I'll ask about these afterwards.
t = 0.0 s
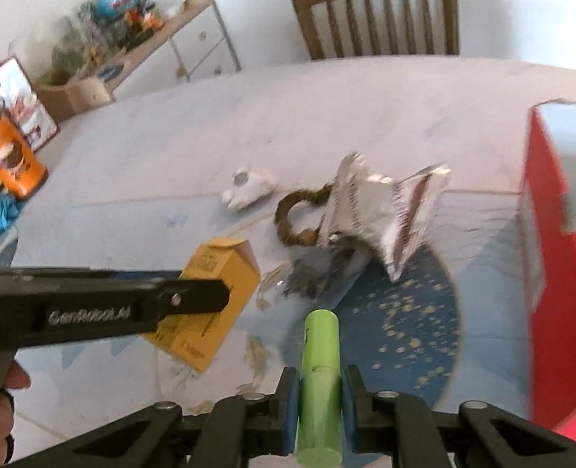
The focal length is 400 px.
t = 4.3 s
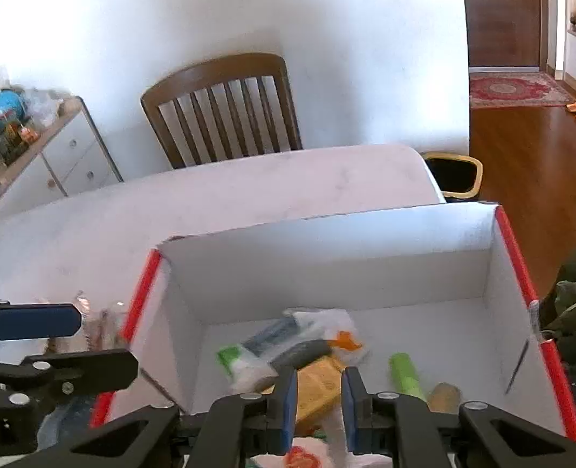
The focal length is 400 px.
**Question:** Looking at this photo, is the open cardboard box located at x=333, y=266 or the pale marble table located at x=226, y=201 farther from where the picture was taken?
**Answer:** the pale marble table

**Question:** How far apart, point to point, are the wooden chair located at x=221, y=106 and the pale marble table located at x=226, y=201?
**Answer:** about 74.8 cm

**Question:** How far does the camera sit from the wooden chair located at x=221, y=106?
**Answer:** about 120.6 cm

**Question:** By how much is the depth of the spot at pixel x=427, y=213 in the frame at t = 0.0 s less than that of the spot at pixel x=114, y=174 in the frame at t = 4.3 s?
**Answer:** 116.5 cm

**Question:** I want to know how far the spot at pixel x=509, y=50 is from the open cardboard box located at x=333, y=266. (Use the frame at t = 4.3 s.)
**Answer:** about 289.3 cm

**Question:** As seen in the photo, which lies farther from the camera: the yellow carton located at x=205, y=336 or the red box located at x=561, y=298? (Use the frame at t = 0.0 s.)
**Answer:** the yellow carton

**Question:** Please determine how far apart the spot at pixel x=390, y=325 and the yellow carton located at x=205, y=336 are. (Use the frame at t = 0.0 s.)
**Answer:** about 13.4 cm

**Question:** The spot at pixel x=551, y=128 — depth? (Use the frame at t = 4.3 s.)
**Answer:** about 184.0 cm

